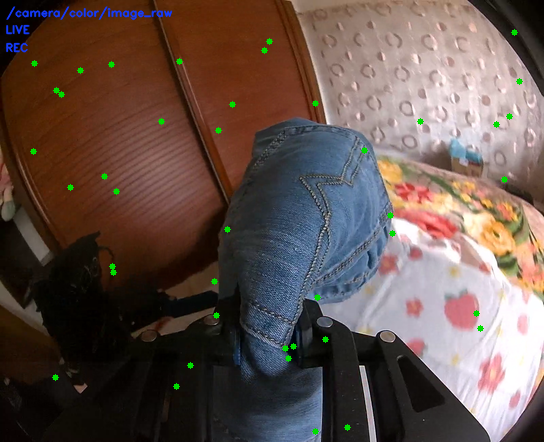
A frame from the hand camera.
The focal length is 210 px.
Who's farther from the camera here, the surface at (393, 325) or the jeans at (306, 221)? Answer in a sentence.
The surface at (393, 325) is the more distant one.
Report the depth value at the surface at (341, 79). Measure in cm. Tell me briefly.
156.4 cm, roughly.
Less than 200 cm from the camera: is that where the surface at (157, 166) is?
yep
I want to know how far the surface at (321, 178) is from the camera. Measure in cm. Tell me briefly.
Somewhere near 9.6 cm.
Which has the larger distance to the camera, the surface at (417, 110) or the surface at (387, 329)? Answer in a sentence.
The farther one is the surface at (417, 110).
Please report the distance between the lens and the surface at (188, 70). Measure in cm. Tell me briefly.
Roughly 58.5 cm.
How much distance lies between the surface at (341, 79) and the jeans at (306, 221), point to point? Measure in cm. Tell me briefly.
Straight line: 215.2 cm.
